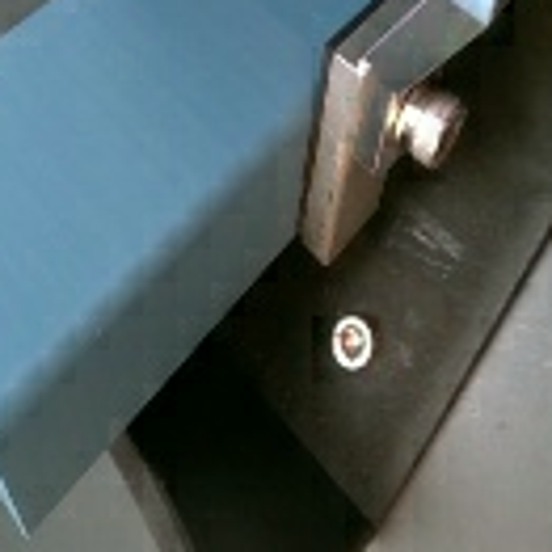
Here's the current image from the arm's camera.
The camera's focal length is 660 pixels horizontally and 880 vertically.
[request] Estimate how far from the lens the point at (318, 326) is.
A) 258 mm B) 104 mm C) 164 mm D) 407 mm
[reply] C) 164 mm
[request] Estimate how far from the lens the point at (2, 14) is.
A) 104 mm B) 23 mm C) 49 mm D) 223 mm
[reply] D) 223 mm
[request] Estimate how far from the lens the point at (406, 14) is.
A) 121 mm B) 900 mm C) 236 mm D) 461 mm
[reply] A) 121 mm
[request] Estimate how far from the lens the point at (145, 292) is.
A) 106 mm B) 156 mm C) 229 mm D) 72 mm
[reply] A) 106 mm
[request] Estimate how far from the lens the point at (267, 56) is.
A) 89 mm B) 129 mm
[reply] B) 129 mm
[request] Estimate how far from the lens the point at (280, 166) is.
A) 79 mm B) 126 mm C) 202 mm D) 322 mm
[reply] B) 126 mm
